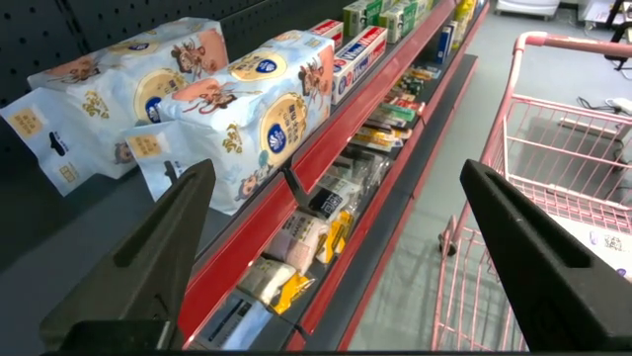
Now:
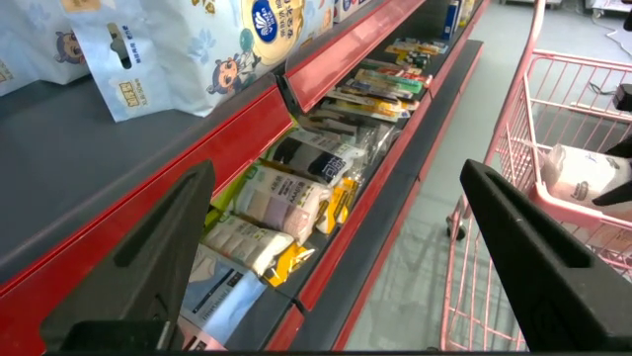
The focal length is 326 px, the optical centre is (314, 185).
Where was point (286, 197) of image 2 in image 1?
[289, 231]
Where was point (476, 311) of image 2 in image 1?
[464, 325]
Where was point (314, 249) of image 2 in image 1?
[314, 279]
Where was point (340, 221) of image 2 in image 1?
[337, 251]
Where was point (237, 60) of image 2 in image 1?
[256, 174]
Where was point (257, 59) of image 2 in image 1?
[270, 167]
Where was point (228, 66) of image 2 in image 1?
[250, 180]
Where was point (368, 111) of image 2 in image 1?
[364, 141]
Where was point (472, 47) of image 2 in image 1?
[467, 63]
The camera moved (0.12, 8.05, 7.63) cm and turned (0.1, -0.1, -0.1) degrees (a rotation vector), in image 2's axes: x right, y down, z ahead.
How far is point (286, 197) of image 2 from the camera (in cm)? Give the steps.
In image 1: (289, 231)
Lens distortion: small
With the camera's turn undone = (289, 231) rotated by (-0.1, 0.1, 0.1) degrees = (289, 232)
Disparity in y = 232 - 197 = 35 px
Pixels from centre = 232 - 185 = 47 px
Depth = (focal length * move down - pixels from centre * move ahead) / disparity = (326 * 8.05 - 47 * 7.63) / 35 = (2624.3 - 358.61) / 35 = 2265.69 / 35 = 64.7 cm
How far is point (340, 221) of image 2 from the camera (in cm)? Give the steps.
In image 1: (337, 251)
Lens distortion: small
With the camera's turn undone = (337, 251) rotated by (-0.1, 0.1, 0.1) degrees = (337, 252)
Disparity in y = 252 - 221 = 31 px
Pixels from centre = 252 - 185 = 67 px
Depth = (focal length * move down - pixels from centre * move ahead) / disparity = (326 * 8.05 - 67 * 7.63) / 31 = (2624.3 - 511.21) / 31 = 2113.09 / 31 = 68.2 cm
